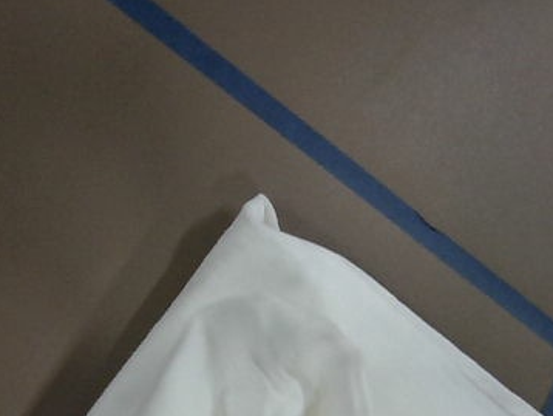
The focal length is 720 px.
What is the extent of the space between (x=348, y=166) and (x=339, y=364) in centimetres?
7.6

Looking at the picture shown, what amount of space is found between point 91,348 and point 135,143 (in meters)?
0.07

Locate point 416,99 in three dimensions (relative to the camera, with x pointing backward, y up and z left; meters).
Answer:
(-0.293, 0.044, -0.057)

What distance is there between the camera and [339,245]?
274 mm

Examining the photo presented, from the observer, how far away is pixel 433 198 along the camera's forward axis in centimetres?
29.1

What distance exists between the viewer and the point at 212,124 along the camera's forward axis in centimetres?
26.1

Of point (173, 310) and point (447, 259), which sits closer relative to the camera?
point (173, 310)

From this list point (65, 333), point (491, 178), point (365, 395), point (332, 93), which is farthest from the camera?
point (491, 178)

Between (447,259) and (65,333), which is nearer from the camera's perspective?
(65,333)

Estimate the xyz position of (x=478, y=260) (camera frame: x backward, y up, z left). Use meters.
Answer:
(-0.297, -0.022, -0.084)

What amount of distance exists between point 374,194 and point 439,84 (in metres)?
0.06

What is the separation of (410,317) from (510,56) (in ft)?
0.41

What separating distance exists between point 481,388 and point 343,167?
0.349ft

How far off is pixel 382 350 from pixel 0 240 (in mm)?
139

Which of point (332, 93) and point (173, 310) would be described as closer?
point (173, 310)

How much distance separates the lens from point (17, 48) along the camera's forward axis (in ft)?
0.79

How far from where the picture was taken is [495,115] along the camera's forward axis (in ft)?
1.00

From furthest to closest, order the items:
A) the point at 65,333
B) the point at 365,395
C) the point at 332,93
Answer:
the point at 332,93
the point at 365,395
the point at 65,333

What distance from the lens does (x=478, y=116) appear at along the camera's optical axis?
0.30 meters

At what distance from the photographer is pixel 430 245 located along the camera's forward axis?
289 millimetres

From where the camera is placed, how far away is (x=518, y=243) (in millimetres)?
305

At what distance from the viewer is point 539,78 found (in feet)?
1.04

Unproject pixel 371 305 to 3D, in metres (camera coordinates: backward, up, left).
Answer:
(-0.265, -0.036, -0.035)
